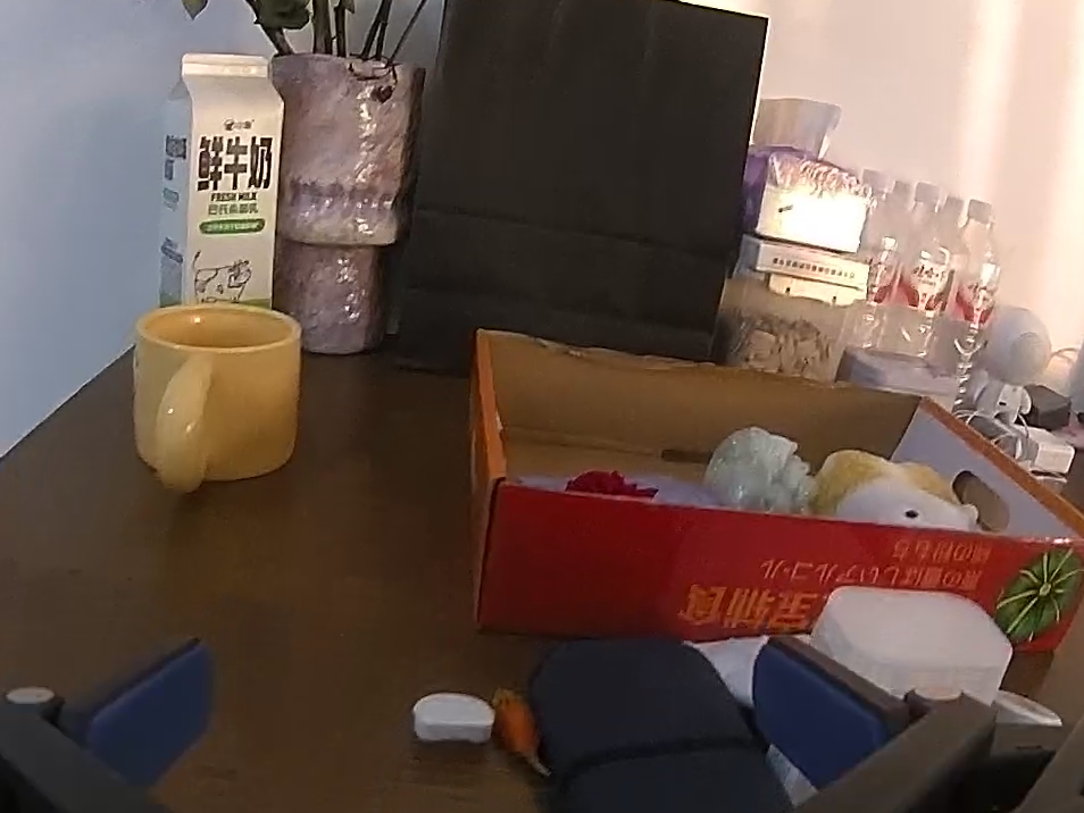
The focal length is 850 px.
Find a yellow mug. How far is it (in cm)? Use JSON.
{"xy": [216, 377], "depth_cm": 43.0}
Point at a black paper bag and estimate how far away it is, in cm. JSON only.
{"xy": [582, 115], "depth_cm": 63.1}
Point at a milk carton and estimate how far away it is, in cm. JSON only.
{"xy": [222, 125], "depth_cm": 56.8}
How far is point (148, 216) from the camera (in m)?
0.761
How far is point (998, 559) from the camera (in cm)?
35.7
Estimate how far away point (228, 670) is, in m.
0.314
